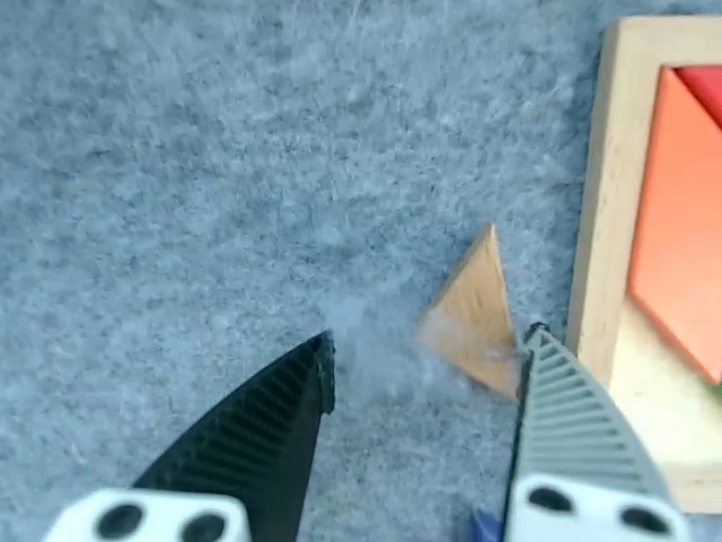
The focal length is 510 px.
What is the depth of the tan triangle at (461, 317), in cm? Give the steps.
True size ≈ 2.2 cm
Edges: (419, 325), (509, 309)
Size in the image = √((509 - 419)² + (325 - 309)²) = 91 px
Distance from the camera = focal length × true size / size in the image = 510 × 2.2 / 91 = 12.3 cm
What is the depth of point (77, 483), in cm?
14.7
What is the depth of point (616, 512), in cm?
7.1
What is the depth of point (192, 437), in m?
0.091
